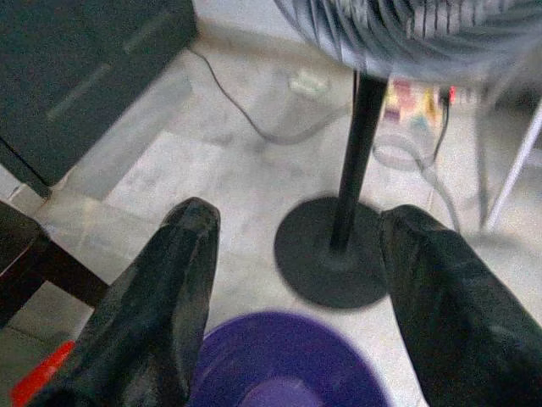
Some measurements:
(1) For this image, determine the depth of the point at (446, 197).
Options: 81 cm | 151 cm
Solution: 81 cm
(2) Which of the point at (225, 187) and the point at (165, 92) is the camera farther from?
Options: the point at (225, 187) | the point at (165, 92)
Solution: the point at (165, 92)
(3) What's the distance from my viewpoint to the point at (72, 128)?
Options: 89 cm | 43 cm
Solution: 89 cm
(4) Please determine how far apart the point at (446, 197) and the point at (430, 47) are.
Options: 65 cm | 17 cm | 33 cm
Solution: 65 cm
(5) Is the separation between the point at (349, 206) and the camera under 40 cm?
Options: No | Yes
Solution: No
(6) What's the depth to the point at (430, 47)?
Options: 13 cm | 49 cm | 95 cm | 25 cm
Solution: 25 cm
